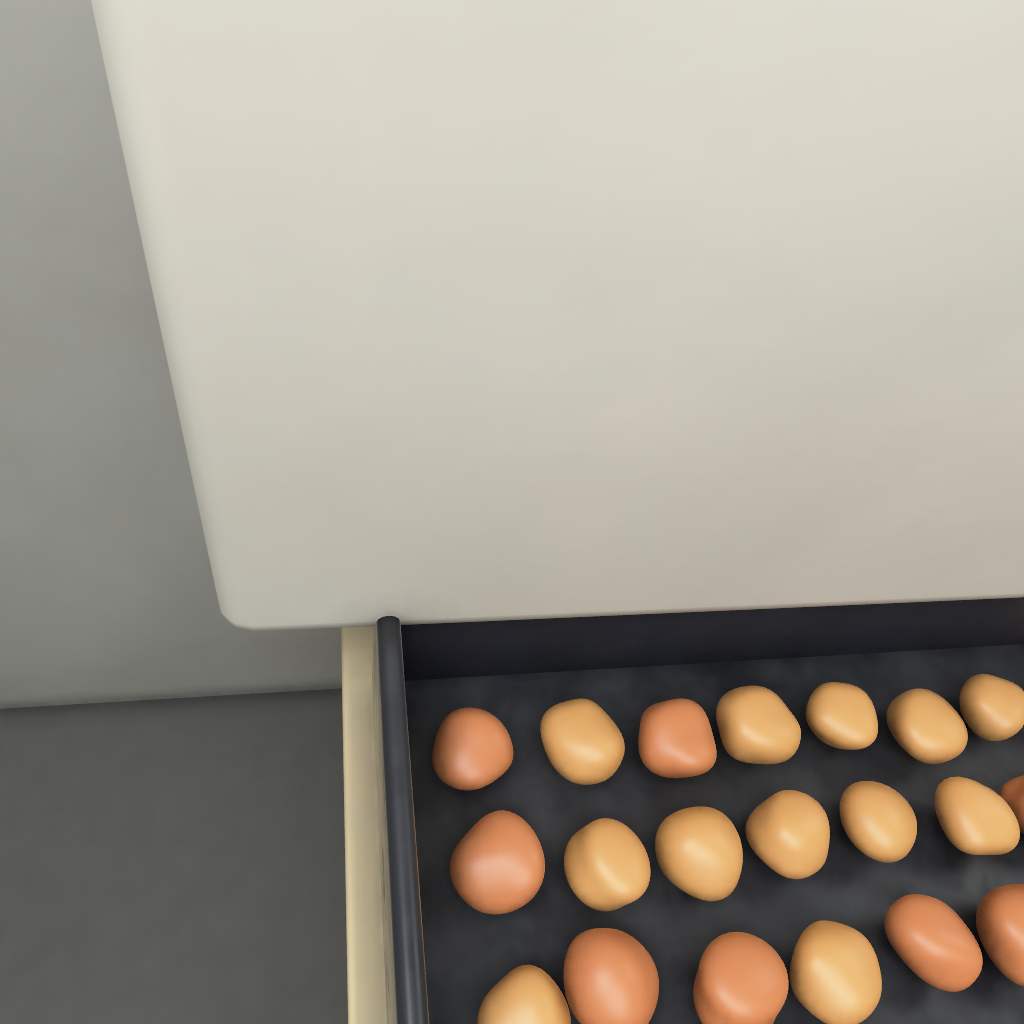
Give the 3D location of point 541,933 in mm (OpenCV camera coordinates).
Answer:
(17, 239, 460)

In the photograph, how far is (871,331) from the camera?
35.7cm

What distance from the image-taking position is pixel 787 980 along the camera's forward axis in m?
0.43

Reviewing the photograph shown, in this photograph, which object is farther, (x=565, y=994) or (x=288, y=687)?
(x=288, y=687)

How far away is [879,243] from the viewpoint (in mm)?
321

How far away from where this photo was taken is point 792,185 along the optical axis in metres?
0.29

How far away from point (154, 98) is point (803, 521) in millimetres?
374

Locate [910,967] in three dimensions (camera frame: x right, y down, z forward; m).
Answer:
(0.226, 0.259, 0.460)

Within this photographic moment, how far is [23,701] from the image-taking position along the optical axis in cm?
127.0

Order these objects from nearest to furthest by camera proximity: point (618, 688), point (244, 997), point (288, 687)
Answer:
point (618, 688) → point (244, 997) → point (288, 687)

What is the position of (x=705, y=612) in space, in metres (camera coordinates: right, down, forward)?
(0.128, 0.067, 0.538)

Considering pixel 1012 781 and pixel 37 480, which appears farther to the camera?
pixel 37 480

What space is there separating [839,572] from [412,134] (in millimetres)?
382

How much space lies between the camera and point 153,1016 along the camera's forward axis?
1.05 metres

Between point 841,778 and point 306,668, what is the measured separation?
0.95 meters

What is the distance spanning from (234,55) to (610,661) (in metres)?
0.44

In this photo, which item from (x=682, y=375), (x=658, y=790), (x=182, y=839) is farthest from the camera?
(x=182, y=839)

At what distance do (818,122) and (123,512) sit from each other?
91.5cm

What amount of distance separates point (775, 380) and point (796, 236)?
0.07 meters

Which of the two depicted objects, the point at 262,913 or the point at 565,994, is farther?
the point at 262,913

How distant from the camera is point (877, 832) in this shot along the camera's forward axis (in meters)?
0.49

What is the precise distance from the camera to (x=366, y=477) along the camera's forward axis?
0.38 m

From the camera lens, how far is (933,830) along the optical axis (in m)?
0.54
